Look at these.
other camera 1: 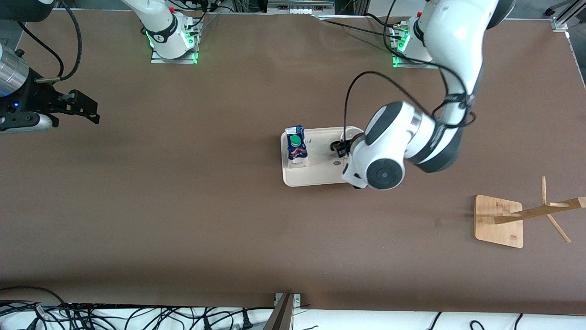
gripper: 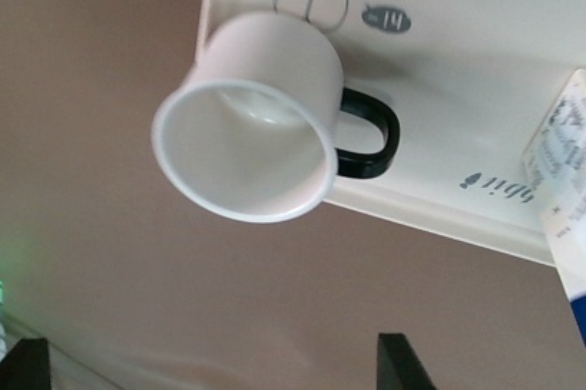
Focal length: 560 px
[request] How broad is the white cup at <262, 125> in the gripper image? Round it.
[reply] Something like 9 cm.
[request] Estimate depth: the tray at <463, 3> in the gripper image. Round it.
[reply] Its depth is about 30 cm.
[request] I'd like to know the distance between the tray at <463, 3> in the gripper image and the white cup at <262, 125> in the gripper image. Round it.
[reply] Roughly 15 cm.
